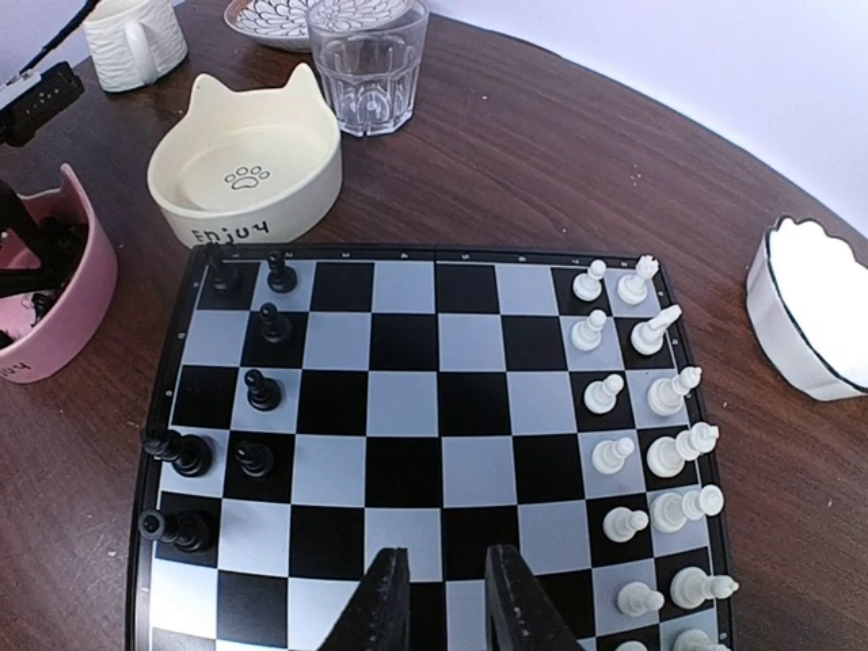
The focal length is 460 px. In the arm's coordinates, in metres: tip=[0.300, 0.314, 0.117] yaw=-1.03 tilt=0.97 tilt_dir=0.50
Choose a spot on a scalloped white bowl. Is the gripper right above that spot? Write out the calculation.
Scalloped white bowl: pixel (806, 278)
Where the gripper would land: (434, 572)
Error right in the picture ≈ 0.282 m
Error up in the picture ≈ 0.168 m
Picture right, in the arm's axes = (cos(yaw), sin(yaw)) = (cos(-1.03), sin(-1.03)) = (0.515, -0.857)
Picture up, in the arm's axes = (-sin(yaw), cos(yaw)) = (0.857, 0.515)
Move = error right × picture right + error up × picture up = 0.282 × (0.515, -0.857) + 0.168 × (0.857, 0.515) = (0.289, -0.155) m
Target = tip + move = (0.300, 0.314) + (0.289, -0.155) = (0.589, 0.159) m
Distance to move = √(0.289² + (-0.155)²) = 0.328 m
Lined up (within 0.02 m)? 0.328 ≥ 0.02, so no
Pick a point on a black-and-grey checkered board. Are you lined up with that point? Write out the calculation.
Black-and-grey checkered board: pixel (431, 430)
Where the gripper would land: (434, 572)
Error right in the picture ≈ -0.001 m
Error up in the picture ≈ 0.062 m
Picture right, in the arm's axes = (cos(yaw), sin(yaw)) = (cos(-1.03), sin(-1.03)) = (0.515, -0.857)
Picture up, in the arm's axes = (-sin(yaw), cos(yaw)) = (0.857, 0.515)
Move = error right × picture right + error up × picture up = -0.001 × (0.515, -0.857) + 0.062 × (0.857, 0.515) = (0.053, 0.033) m
Target = tip + move = (0.300, 0.314) + (0.053, 0.033) = (0.353, 0.347) m
Distance to move = √(0.053² + 0.033²) = 0.062 m
Lined up (within 0.02 m)? 0.062 ≥ 0.02, so no
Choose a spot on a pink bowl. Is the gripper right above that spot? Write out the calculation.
Pink bowl: pixel (46, 346)
Where the gripper would land: (434, 572)
Error right in the picture ≈ -0.216 m
Error up in the picture ≈ 0.087 m
Picture right, in the arm's axes = (cos(yaw), sin(yaw)) = (cos(-1.03), sin(-1.03)) = (0.515, -0.857)
Picture up, in the arm's axes = (-sin(yaw), cos(yaw)) = (0.857, 0.515)
Move = error right × picture right + error up × picture up = -0.216 × (0.515, -0.857) + 0.087 × (0.857, 0.515) = (-0.037, 0.230) m
Target = tip + move = (0.300, 0.314) + (-0.037, 0.230) = (0.263, 0.544) m
Distance to move = √((-0.037)² + 0.230²) = 0.233 m
Lined up (within 0.02 m)? 0.233 ≥ 0.02, so no
